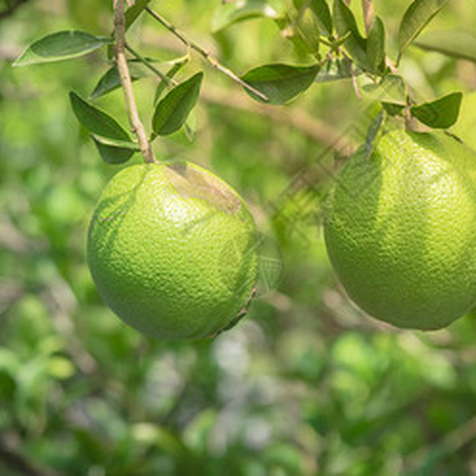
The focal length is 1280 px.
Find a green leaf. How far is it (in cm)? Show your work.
Position in the image: (60, 47)
Opposite edges: (14, 62), (110, 39)
Span in pixels = sqrt((110 - 14)^2 + (62 - 39)^2) = 99 px
Real span: about 4.1 cm
Distance = focal length * real span / span in pixels = 1280 * 4.1 / 99 = 53.0 cm
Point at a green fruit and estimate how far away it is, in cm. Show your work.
Position in the image: (417, 229)
Opposite edges: (411, 133), (425, 329)
Span in pixels = sqrt((425 - 411)^2 + (329 - 133)^2) = 196 px
Real span: about 8.2 cm
Distance = focal length * real span / span in pixels = 1280 * 8.2 / 196 = 53.6 cm
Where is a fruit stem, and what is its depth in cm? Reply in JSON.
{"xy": [123, 64], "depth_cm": 51.1}
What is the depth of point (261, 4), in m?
0.469
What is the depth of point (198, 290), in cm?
54.0
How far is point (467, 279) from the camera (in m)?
0.540
